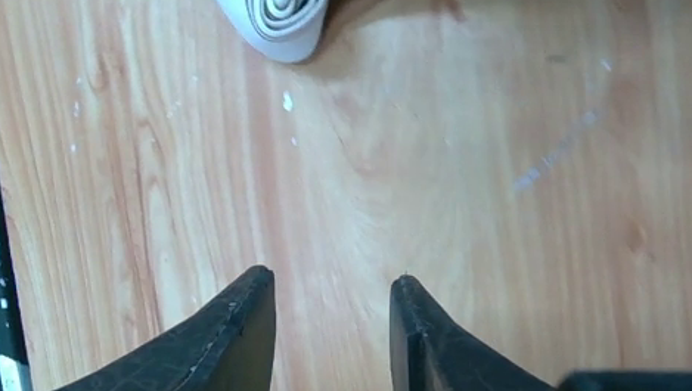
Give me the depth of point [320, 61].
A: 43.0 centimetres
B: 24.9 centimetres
B
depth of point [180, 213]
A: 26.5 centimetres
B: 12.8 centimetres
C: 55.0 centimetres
A
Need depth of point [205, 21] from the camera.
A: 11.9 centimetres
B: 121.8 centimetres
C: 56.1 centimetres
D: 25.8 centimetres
D
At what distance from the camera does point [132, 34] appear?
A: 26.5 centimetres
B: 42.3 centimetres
A
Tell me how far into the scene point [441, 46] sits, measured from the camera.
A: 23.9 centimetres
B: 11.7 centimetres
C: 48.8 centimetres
A
